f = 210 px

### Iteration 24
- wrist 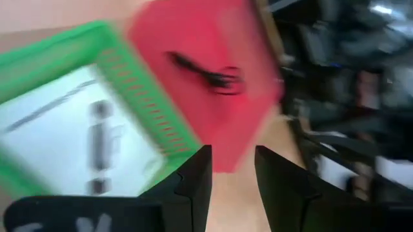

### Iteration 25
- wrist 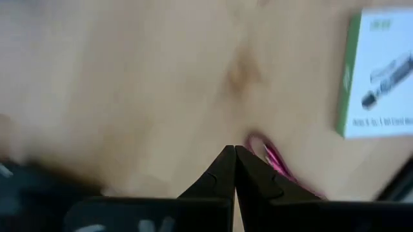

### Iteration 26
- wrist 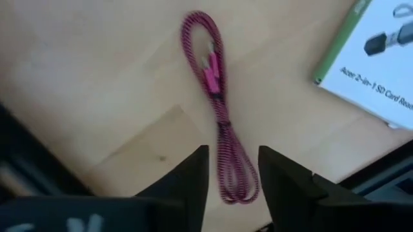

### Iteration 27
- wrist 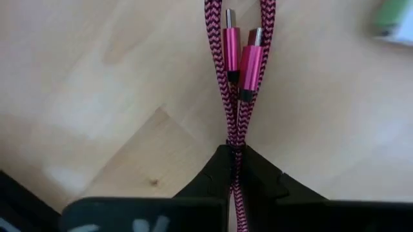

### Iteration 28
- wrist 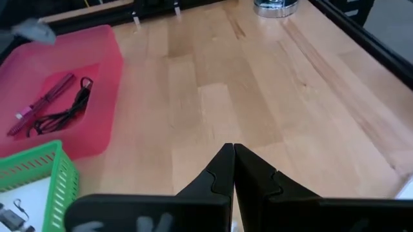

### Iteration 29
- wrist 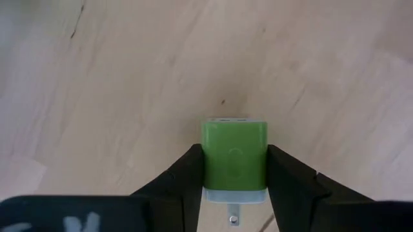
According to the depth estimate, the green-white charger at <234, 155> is 3.7 in from the camera.
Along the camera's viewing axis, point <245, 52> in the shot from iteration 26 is 6.0 in out.
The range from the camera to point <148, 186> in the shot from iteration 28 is 9.8 in.
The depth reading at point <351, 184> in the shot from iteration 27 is 4.5 in.
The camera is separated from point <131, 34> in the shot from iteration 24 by 7.3 in.
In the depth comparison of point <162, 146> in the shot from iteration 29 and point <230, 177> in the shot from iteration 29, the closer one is point <230, 177> in the shot from iteration 29.
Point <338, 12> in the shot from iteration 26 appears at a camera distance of 5.8 in.
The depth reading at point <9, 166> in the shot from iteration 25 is 8.9 in.
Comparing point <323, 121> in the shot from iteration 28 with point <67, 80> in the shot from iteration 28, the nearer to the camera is point <323, 121> in the shot from iteration 28.
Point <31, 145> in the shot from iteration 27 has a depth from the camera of 4.7 in.
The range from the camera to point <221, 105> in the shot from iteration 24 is 14.0 in.
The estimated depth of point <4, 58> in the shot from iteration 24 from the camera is 4.1 in.
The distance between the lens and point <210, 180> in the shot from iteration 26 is 7.1 in.
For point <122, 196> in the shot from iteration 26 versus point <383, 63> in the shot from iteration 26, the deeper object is point <122, 196> in the shot from iteration 26.
